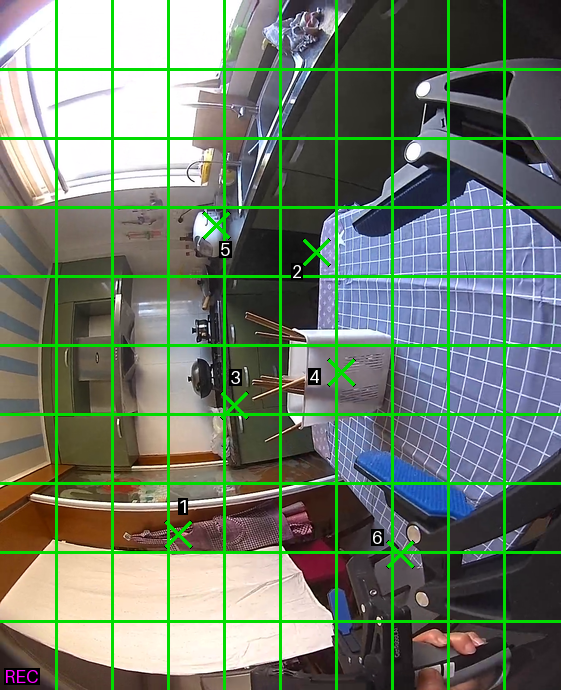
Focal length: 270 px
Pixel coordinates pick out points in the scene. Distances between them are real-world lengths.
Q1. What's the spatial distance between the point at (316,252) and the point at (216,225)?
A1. I'd say 2.3 feet.

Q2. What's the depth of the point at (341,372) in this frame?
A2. 1.2 feet or so.

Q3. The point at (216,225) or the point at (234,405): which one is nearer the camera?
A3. The point at (216,225), it seems.

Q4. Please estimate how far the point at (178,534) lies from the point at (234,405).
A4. I'd say 3.3 feet.

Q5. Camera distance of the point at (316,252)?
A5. The depth is 4.8 feet.

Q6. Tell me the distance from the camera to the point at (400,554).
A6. The camera is 3.8 feet from the point at (400,554).

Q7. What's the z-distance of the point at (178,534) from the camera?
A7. Somewhere near 3.5 feet.

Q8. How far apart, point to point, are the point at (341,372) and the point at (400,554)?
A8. 5.4 feet

